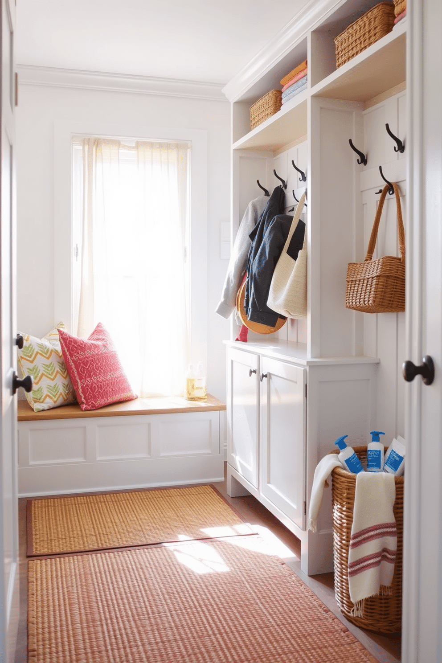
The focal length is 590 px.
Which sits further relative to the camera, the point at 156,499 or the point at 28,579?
the point at 156,499

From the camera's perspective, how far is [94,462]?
3498 mm

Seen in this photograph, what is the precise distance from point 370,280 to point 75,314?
224 centimetres

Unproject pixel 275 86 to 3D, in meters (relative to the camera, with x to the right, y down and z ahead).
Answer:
(0.30, -1.34, 3.25)

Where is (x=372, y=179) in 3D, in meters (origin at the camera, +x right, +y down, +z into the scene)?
(0.63, -0.63, 2.47)

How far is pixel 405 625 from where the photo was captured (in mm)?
1625

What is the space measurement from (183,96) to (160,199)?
71 centimetres

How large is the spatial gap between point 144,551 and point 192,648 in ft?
2.57

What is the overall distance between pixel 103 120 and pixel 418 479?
316 cm

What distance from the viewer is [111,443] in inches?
139

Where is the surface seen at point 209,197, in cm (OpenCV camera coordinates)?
(-8, -92, 409)

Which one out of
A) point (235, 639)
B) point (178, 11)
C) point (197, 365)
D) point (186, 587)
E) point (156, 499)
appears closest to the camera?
point (235, 639)

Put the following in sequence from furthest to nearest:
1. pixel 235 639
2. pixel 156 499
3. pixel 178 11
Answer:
1. pixel 156 499
2. pixel 178 11
3. pixel 235 639

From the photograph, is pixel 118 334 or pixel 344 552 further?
pixel 118 334

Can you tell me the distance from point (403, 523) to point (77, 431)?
2.10 m

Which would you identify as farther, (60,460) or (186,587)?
(60,460)

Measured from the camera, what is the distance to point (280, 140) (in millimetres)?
3209

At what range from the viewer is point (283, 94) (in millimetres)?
2881

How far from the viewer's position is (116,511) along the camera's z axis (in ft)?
10.4

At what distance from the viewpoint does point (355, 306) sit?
90.5 inches

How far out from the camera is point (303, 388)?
8.00ft

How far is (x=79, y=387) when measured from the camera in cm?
347

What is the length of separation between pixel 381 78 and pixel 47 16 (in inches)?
67.2
